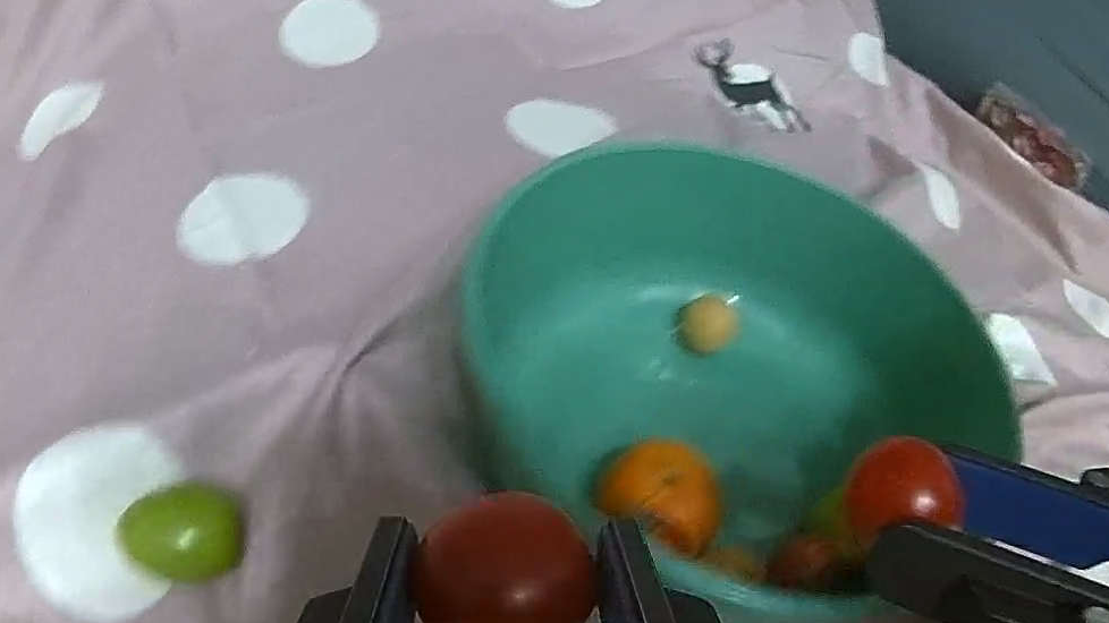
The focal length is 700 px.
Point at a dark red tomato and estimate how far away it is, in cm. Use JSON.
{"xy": [506, 577], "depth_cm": 10.3}
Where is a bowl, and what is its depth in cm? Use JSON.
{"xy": [853, 347], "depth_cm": 29.1}
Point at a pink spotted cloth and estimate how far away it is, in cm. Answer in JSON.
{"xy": [178, 102], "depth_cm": 38.1}
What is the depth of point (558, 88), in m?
0.452
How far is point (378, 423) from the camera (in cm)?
23.1
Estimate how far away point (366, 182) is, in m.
0.360
